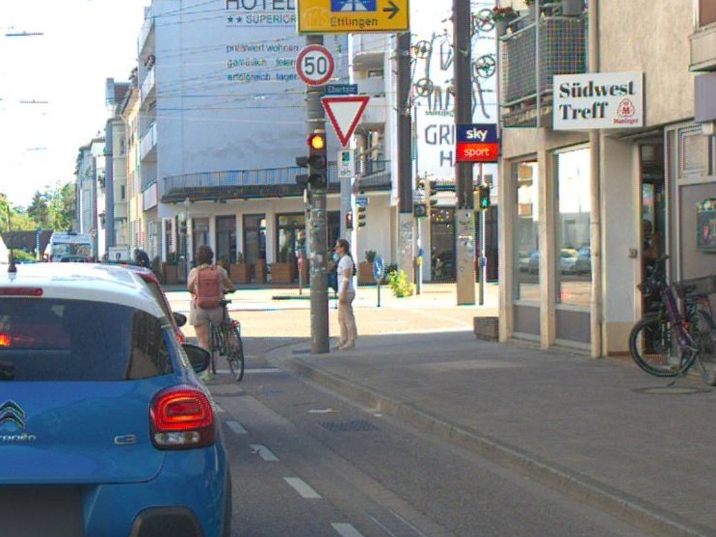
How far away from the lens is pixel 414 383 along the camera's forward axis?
1712cm

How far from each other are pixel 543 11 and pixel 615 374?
16.1 ft

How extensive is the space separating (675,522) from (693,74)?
29.2ft

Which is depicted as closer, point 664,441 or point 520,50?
point 664,441

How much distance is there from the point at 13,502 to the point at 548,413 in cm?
879

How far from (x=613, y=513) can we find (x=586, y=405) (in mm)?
4785

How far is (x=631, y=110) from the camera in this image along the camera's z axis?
18.1m

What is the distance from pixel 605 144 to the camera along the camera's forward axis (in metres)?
19.4

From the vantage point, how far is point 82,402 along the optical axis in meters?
5.56

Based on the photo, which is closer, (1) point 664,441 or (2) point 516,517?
(2) point 516,517

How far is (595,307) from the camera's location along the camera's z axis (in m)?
19.4

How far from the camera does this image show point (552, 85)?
19640 mm

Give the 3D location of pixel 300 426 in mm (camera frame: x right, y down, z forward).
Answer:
(-546, 1418, 14697)

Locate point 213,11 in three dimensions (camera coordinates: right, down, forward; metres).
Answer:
(-6.87, -11.67, 73.73)

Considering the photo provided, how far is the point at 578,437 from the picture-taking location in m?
12.2

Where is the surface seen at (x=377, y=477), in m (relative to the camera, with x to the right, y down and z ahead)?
(0.13, 1.43, 11.26)

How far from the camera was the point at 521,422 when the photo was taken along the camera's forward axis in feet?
43.0

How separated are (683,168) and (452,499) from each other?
8.17 meters

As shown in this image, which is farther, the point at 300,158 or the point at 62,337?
the point at 300,158

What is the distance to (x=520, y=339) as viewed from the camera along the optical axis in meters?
23.0

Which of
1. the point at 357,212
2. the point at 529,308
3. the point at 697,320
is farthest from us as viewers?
the point at 357,212

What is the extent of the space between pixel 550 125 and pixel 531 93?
93 centimetres

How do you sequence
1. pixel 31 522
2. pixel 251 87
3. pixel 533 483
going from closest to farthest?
1. pixel 31 522
2. pixel 533 483
3. pixel 251 87
